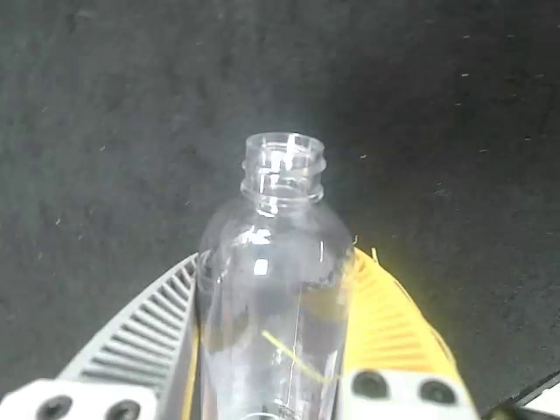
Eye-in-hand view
Is pixel (374, 195) farther from the camera than pixel (123, 287), or is it the other way around? Reply in plain English.
Answer: Looking at pixel (374, 195) and pixel (123, 287), the one further back is pixel (123, 287).
Is pixel (19, 107) farther from the camera than pixel (471, 35), or is it the other way around? Reply in plain English.
Answer: Looking at pixel (19, 107) and pixel (471, 35), the one further back is pixel (19, 107).
What's the range from the camera to pixel (330, 104)? Reply in plain English.
Answer: From the look of it, pixel (330, 104) is 0.15 metres from the camera.
Judge whether pixel (296, 100) lies more than 0.062 metres away from the camera. Reply YES or NO.
Answer: YES
Give me the depth of pixel (460, 43). Reply in plain English.
Answer: The camera's distance to pixel (460, 43) comes out to 0.14 metres.
